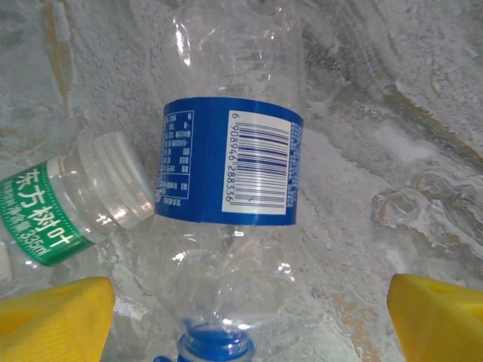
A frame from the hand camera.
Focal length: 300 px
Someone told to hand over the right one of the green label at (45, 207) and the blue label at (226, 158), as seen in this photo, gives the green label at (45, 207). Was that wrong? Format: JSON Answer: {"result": "yes"}
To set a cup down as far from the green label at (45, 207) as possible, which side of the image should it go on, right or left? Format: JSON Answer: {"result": "right"}
